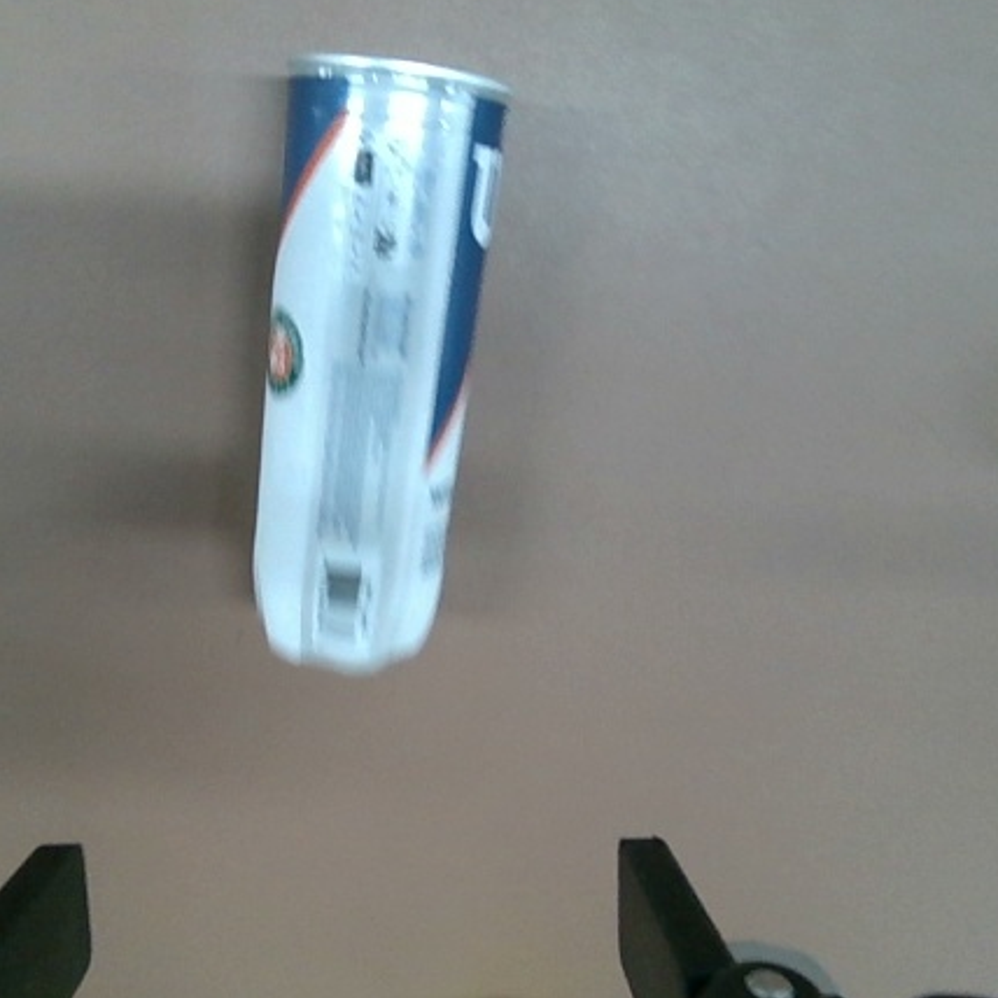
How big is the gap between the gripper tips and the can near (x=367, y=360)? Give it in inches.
7.0in

